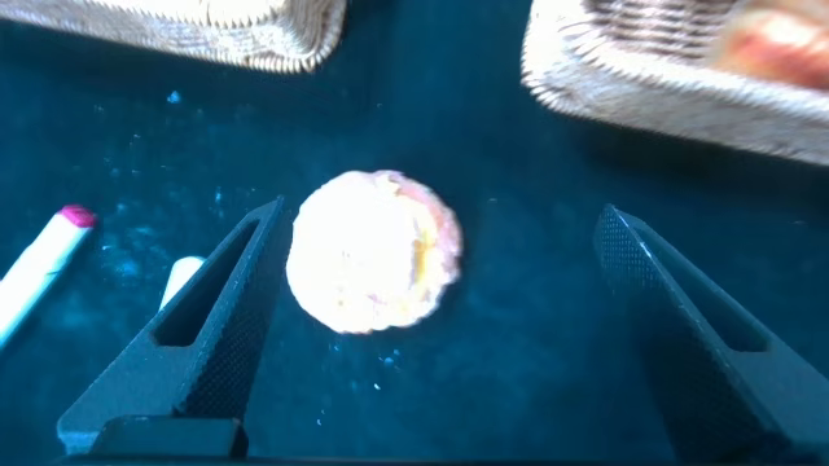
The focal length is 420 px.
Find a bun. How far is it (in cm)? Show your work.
Location: (373, 253)
Opposite edges: (374, 172), (374, 330)
Apparent span = 330 - 172 = 158 px
True span ~ 6.8 cm
Distance from the camera = focal length * true span / apparent span = 420 * 6.8 / 158 = 18.1 cm
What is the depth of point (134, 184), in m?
0.224
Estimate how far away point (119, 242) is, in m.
0.228
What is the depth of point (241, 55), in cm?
20.1
